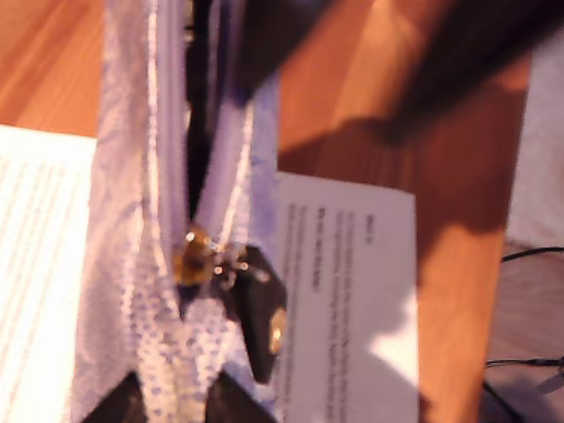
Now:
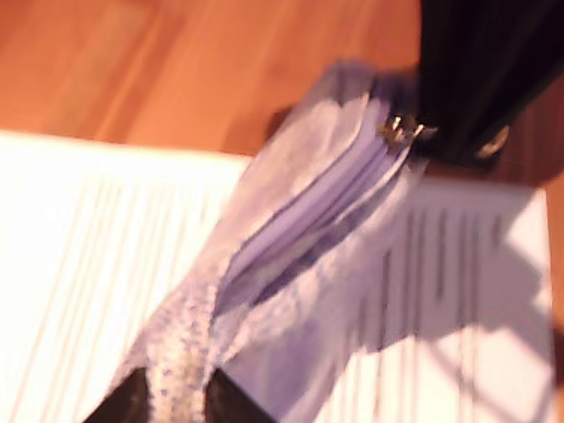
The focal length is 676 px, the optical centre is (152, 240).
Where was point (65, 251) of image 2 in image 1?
out of view
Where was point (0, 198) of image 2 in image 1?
out of view
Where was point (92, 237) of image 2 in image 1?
out of view
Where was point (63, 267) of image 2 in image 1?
out of view
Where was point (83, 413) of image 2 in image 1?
out of view
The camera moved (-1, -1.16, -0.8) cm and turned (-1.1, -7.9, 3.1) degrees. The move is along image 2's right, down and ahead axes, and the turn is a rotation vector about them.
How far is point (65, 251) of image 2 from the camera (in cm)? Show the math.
Same point in image 1: out of view, so can't triangulate
Estimated depth ≈ 31.6 cm
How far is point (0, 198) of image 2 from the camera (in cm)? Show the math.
Same point in image 1: out of view, so can't triangulate
Estimated depth ≈ 33.6 cm
